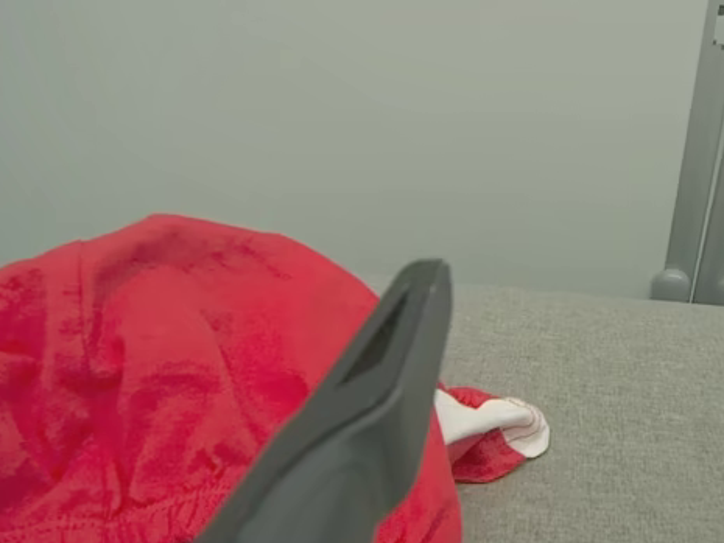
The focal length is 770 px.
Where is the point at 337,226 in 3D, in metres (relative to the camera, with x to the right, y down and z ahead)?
(-0.021, -0.045, 0.791)

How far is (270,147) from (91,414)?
548 millimetres

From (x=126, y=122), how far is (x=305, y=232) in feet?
0.633

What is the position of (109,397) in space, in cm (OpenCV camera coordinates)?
(-7.0, 3.6, 24.9)

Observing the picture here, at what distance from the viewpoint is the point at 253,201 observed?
0.802m

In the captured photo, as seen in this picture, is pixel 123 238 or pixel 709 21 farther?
pixel 709 21

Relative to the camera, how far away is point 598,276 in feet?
2.417

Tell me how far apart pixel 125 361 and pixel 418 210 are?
53.2 cm

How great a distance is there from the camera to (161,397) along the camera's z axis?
244 mm

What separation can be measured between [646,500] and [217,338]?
6.66 inches

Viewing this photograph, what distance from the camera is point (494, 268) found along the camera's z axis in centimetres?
76.5

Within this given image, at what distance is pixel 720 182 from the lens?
0.661 meters

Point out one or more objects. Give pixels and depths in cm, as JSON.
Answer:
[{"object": "garment", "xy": [52, 458], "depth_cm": 23.8}]

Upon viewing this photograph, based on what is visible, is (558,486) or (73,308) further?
(558,486)

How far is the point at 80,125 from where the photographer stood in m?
0.814

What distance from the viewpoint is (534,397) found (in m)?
0.345

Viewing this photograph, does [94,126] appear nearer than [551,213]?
No

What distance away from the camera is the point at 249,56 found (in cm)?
73.6
